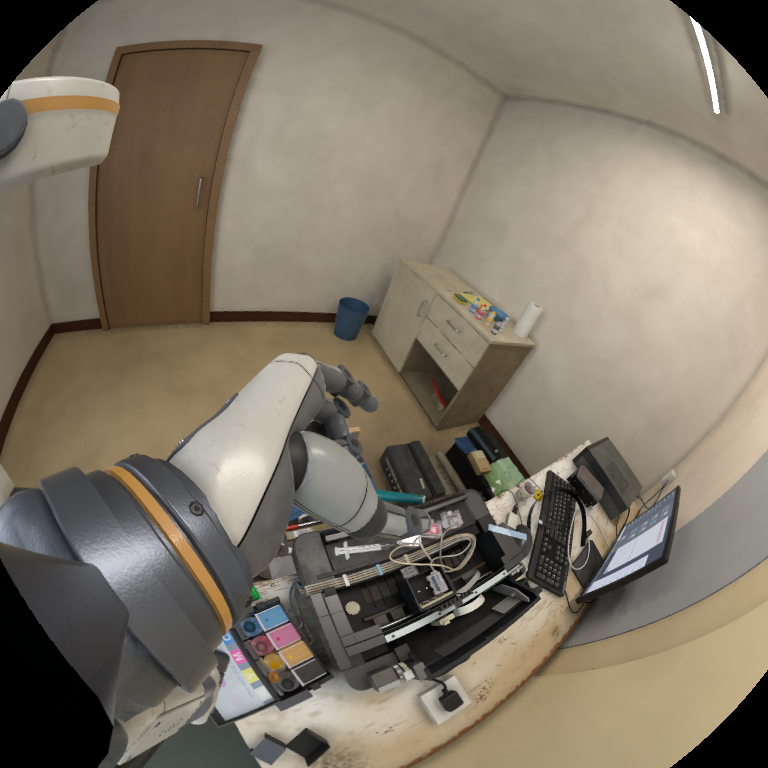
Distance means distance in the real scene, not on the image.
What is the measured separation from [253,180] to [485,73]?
1.969 meters

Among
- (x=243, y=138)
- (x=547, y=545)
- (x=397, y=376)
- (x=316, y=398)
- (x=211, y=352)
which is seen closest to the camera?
(x=316, y=398)

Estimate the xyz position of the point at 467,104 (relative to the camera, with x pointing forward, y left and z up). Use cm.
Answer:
(147.4, -67.3, 225.3)

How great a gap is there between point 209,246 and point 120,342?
39.42 inches

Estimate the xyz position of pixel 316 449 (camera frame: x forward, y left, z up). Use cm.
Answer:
(9.6, 2.3, -2.3)

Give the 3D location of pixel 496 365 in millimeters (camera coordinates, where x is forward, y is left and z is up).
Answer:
(1702, -700, 115)

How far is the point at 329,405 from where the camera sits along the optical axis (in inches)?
6.86

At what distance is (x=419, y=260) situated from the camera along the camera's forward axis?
251.3cm

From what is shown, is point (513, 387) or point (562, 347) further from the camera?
point (513, 387)

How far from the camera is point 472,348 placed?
1.599 meters

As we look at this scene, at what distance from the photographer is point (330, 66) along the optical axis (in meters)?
1.014

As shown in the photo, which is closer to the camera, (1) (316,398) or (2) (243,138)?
(1) (316,398)

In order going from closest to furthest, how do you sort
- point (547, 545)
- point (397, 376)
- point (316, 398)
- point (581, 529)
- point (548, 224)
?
point (316, 398) → point (547, 545) → point (581, 529) → point (548, 224) → point (397, 376)

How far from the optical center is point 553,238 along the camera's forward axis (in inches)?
59.53

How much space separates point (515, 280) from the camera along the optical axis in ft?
6.002

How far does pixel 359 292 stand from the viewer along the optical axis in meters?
2.509

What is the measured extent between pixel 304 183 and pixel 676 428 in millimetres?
2742

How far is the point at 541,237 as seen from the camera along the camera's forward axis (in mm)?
1588

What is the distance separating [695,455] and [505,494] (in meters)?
1.144

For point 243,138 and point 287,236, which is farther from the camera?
point 287,236

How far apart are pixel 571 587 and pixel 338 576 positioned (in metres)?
0.685

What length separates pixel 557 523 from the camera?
707mm

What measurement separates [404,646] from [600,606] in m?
0.631
